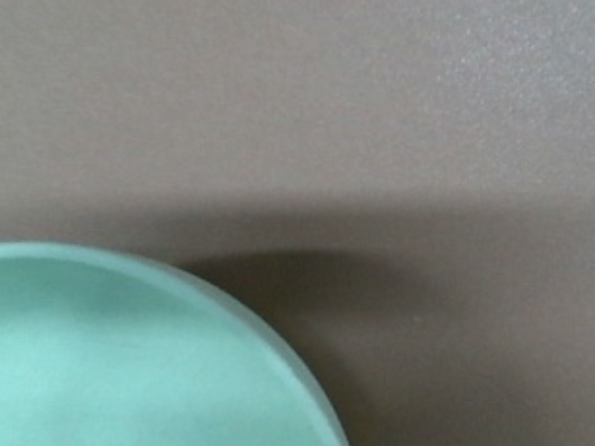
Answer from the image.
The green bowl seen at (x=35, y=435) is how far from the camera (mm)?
214 millimeters or so.

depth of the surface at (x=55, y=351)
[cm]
The depth is 20.9 centimeters.

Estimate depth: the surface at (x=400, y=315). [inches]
Its depth is about 7.7 inches.

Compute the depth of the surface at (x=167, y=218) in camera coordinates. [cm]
Looks like 20.5 centimeters.

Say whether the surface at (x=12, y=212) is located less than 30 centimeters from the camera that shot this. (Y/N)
Y

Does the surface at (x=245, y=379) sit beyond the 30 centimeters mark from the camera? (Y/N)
N

